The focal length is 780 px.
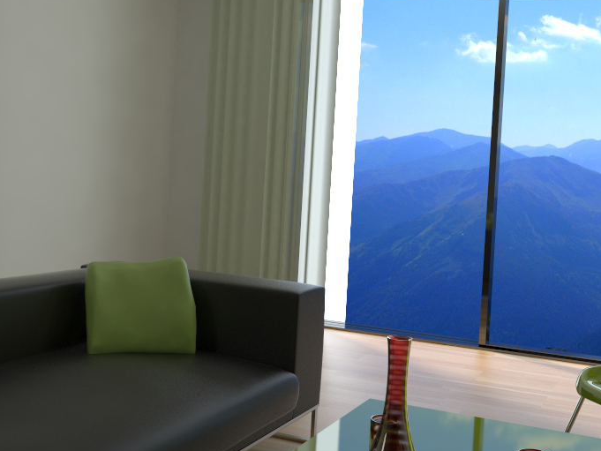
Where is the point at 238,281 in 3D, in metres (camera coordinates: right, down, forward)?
(-0.24, 0.21, 3.05)

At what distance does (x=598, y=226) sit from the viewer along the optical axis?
10.4 metres

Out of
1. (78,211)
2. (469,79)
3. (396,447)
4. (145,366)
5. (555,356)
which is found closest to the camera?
(396,447)

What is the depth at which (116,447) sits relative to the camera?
6.60 feet

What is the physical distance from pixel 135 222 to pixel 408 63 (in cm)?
640

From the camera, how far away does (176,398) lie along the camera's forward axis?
238cm

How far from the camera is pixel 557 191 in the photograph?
10586 mm

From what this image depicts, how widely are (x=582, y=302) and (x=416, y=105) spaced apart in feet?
11.6

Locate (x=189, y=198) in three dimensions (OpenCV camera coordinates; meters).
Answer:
(-0.82, -0.20, 5.85)

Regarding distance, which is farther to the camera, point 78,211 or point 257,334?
point 78,211

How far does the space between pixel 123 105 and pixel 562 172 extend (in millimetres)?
7056

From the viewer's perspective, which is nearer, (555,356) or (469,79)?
(555,356)

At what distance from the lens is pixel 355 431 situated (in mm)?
2207

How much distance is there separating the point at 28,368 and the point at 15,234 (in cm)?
223

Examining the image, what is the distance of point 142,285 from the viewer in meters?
2.94

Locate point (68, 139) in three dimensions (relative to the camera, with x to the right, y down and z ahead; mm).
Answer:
(-1439, -540, 4947)

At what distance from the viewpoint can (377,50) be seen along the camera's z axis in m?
10.9

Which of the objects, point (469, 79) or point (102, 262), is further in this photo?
point (469, 79)

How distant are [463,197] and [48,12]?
7399mm

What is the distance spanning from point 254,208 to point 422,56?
6277mm

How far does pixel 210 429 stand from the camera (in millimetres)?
2313

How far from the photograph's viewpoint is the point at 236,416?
8.05 feet

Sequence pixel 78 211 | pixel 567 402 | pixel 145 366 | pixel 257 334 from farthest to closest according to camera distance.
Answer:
pixel 78 211 → pixel 567 402 → pixel 257 334 → pixel 145 366
